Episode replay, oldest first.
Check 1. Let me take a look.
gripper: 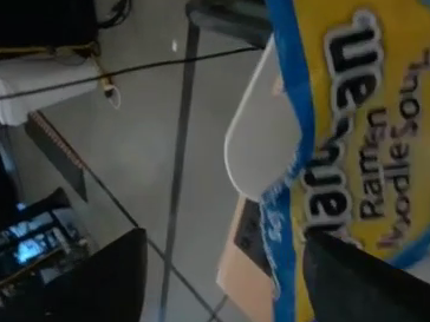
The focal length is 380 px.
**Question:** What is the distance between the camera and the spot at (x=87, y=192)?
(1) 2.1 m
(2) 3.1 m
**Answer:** 2

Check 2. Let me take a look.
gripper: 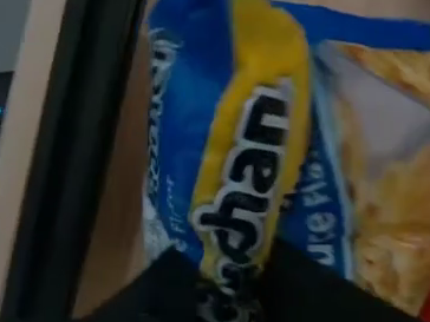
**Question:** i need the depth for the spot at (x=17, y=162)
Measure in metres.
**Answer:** 0.1 m

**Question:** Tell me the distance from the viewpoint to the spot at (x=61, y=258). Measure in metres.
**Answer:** 0.1 m

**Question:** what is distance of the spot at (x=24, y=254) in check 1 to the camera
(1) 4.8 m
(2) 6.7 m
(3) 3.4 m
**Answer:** 3

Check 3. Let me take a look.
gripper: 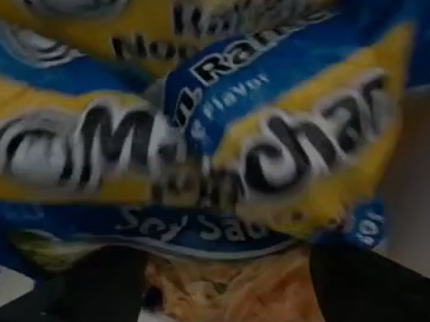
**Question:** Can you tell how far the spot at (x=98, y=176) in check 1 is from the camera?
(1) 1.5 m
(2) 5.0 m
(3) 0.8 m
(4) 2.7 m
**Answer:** 4

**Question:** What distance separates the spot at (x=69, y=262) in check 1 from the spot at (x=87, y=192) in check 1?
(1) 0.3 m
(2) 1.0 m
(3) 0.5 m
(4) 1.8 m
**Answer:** 2

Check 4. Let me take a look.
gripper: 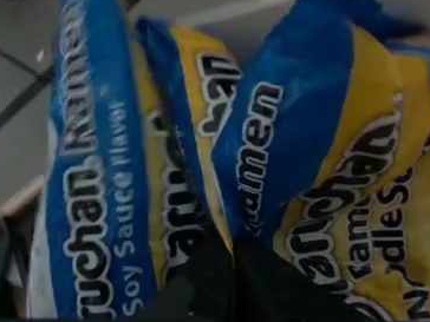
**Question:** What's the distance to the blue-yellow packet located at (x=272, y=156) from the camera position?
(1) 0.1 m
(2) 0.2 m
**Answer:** 1

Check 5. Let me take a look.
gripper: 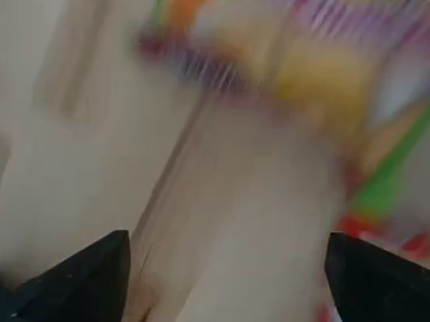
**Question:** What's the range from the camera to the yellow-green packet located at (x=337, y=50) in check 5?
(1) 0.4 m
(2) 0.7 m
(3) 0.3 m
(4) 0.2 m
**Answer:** 4

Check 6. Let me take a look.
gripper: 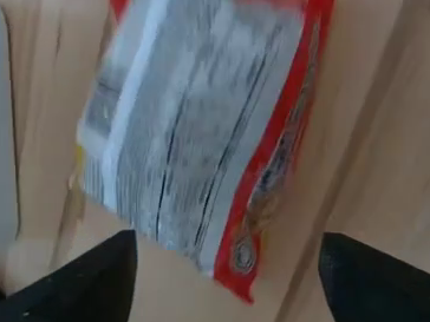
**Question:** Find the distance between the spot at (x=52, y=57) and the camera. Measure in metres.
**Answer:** 0.2 m

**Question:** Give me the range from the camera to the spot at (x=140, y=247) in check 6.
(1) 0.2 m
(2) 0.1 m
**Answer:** 1

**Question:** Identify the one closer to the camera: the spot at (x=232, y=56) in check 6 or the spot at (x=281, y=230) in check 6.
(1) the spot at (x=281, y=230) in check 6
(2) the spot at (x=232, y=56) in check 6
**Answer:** 2

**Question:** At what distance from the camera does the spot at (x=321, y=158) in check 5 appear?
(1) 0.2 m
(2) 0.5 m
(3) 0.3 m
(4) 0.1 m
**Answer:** 1

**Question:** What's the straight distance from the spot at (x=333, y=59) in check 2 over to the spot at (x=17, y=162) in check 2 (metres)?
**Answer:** 0.1 m

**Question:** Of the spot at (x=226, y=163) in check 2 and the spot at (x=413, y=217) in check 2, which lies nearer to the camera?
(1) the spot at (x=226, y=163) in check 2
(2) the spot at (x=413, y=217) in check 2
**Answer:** 1

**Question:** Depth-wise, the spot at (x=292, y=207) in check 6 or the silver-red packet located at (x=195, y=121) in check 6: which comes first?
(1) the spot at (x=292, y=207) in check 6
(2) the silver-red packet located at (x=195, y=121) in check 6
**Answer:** 2

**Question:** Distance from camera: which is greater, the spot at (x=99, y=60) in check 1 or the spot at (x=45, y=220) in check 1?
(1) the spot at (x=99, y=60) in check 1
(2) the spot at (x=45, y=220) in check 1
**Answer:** 2

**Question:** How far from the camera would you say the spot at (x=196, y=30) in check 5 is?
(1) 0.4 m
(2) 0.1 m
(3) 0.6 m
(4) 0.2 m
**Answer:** 4

